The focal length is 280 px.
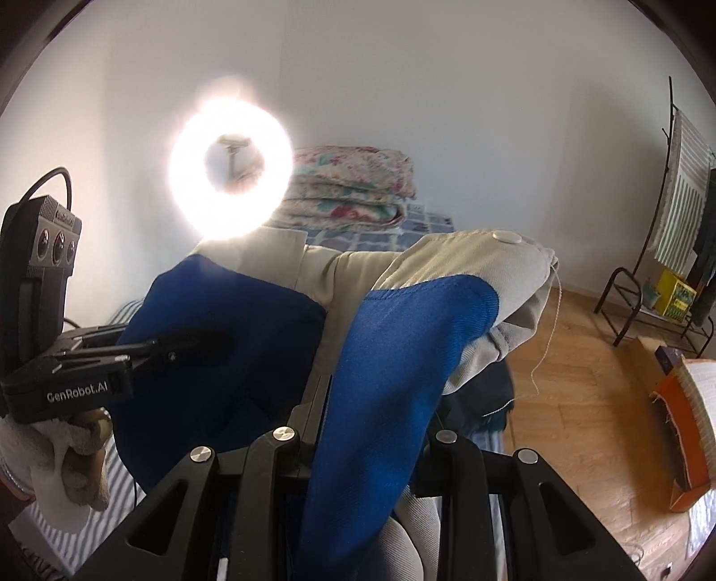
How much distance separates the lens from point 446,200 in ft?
4.417

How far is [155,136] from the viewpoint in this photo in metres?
0.570

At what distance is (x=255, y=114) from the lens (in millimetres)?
396

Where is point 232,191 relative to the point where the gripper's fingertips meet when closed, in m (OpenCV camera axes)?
(-0.262, -0.277, 0.358)

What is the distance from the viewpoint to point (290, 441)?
0.246 feet

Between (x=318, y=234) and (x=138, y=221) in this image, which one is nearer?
(x=138, y=221)

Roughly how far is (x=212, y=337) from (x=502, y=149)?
1523 mm

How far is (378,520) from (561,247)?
1810 mm

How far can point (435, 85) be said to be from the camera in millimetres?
982

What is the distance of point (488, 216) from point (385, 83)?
90.2 centimetres

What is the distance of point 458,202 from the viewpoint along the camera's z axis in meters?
1.339

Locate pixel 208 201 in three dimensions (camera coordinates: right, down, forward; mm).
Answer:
(-327, -233, 500)

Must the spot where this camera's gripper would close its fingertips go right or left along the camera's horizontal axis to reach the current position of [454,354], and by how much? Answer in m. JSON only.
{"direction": "right", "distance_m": 0.029}

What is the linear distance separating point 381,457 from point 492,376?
1.298 ft

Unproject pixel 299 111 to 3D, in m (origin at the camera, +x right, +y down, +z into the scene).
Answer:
(-0.318, -1.047, 1.165)

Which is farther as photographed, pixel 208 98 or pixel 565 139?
pixel 565 139

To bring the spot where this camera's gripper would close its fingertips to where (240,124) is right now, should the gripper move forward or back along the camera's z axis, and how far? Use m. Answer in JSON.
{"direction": "forward", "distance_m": 0.276}

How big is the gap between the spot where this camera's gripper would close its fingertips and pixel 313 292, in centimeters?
7.2

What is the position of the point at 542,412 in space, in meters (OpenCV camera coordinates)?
(0.633, 0.358, 0.753)

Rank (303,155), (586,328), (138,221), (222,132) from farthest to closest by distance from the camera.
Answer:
(586,328), (303,155), (138,221), (222,132)

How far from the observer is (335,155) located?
90.0 centimetres

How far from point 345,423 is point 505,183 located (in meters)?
1.545

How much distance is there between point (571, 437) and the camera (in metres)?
0.654

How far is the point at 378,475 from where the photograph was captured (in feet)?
0.206

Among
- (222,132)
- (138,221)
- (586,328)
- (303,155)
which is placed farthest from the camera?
(586,328)

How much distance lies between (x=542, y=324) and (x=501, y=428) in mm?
1039

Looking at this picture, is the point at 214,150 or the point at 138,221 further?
the point at 138,221
